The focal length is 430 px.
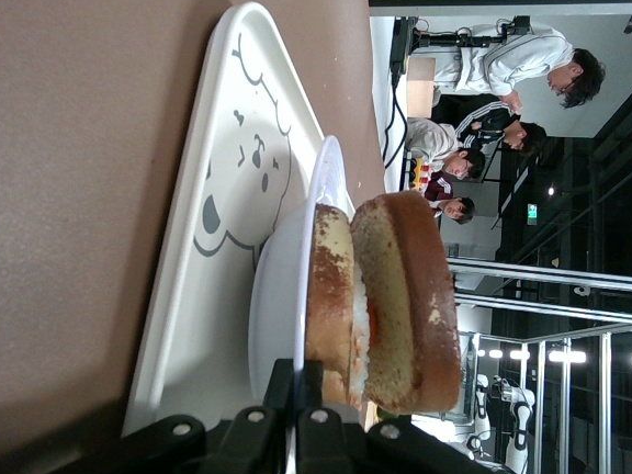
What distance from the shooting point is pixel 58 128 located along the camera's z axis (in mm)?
110

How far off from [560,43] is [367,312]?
2.533 m

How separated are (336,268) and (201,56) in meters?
0.102

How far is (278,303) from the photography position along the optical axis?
175 millimetres

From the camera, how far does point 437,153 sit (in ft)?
8.796

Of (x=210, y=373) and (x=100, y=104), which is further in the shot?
(x=210, y=373)

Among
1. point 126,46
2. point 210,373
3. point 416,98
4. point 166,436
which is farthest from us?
point 416,98

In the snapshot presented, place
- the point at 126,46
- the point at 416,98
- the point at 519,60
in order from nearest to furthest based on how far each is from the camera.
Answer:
the point at 126,46
the point at 416,98
the point at 519,60

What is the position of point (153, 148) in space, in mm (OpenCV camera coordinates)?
(-56, -31, 148)

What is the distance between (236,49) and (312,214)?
3.32 inches

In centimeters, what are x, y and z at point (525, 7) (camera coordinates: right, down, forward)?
(19.0, -20.9, 37.9)

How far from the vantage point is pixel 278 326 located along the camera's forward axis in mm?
172

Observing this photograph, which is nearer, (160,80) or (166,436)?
(166,436)

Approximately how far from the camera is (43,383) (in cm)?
11.3

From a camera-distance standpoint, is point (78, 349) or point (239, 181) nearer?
point (78, 349)

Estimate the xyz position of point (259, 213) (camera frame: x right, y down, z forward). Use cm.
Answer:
(-3.2, -1.3, 24.0)

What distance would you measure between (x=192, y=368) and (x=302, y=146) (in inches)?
6.94

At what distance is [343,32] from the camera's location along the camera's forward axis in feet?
1.327

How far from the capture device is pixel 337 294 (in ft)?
0.547

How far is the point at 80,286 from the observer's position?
0.122m

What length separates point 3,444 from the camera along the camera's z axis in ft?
0.339

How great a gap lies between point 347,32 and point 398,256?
1.051ft

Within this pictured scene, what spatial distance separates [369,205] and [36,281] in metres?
0.136
